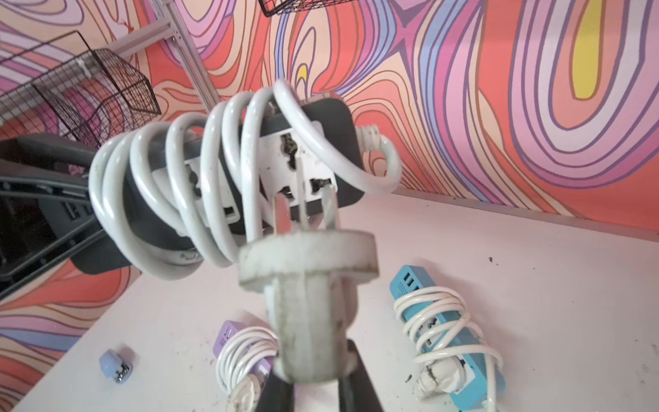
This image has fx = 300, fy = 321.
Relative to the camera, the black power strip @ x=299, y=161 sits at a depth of 0.140m.
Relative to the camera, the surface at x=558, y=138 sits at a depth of 0.462m.
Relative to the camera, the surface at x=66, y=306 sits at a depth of 0.592m.
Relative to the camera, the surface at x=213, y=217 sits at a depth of 0.129m.
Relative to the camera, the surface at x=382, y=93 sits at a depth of 0.548m.
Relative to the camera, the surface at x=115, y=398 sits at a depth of 0.470m.
